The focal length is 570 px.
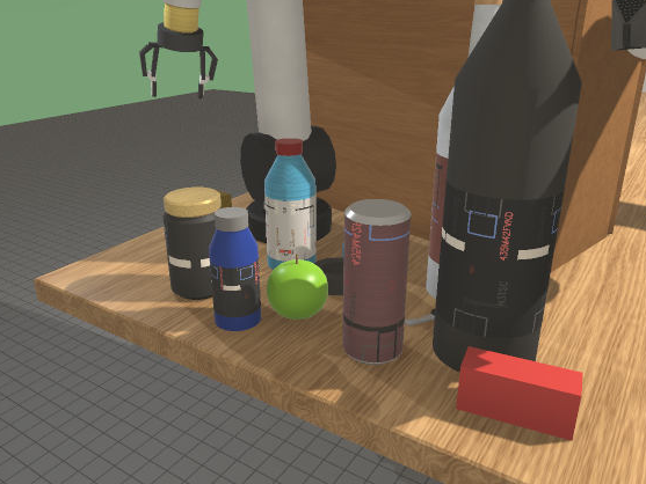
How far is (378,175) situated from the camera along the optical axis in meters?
0.771

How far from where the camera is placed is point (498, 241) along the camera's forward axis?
421 millimetres

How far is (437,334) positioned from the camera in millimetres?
491

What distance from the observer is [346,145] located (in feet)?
2.625

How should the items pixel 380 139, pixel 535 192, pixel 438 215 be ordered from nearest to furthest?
pixel 535 192 → pixel 438 215 → pixel 380 139

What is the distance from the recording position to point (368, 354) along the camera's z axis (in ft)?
1.568

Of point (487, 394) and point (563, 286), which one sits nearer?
point (487, 394)

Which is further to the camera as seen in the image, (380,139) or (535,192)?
(380,139)

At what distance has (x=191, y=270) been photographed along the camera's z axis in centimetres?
57.1

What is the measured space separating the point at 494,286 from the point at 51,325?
1.654 metres

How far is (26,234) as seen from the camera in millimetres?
2451

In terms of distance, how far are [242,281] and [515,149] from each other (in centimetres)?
26.0

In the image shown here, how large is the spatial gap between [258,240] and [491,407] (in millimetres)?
396

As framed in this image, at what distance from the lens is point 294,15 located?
0.662 metres

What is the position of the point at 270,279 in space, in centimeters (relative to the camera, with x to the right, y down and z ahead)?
(-5.0, 3.6, 54.0)

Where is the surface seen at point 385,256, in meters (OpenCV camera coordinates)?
(0.049, 0.011, 0.443)

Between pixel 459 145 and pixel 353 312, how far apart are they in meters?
0.158
